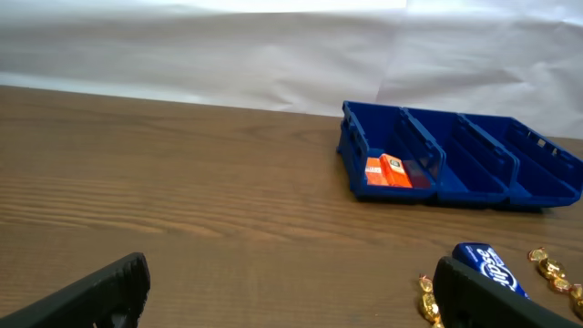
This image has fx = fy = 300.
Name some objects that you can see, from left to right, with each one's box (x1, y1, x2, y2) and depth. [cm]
- blue plastic bin: [337, 102, 443, 200], 48.4 cm
- orange small box: [365, 154, 413, 188], 41.0 cm
- blue plastic bin: [404, 108, 517, 204], 42.3 cm
- blue snack package: [452, 242, 529, 299], 29.6 cm
- blue plastic bin: [465, 114, 583, 207], 40.8 cm
- gold wrapped candy: [528, 247, 571, 292], 32.0 cm

